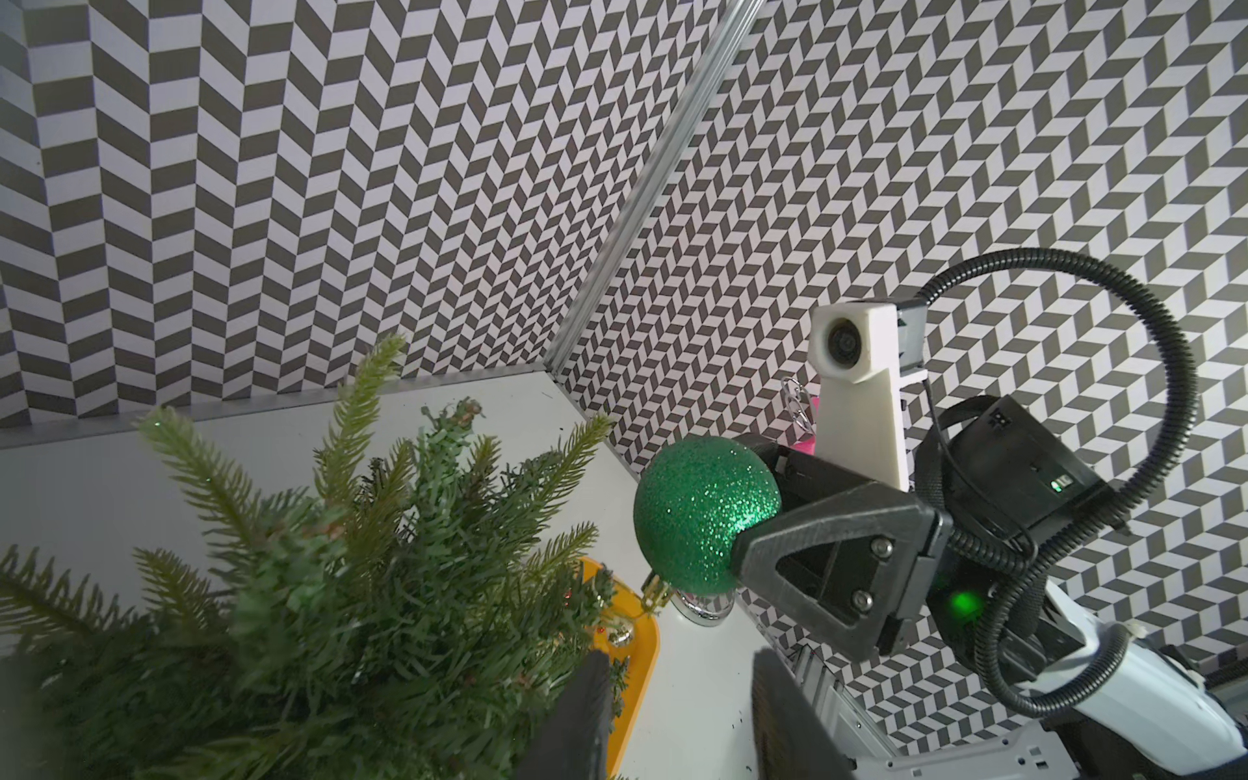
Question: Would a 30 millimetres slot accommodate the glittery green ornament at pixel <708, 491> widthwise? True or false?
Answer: false

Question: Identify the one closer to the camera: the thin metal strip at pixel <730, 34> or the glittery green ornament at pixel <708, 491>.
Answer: the glittery green ornament

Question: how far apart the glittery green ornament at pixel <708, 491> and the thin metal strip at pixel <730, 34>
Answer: 71.6 centimetres

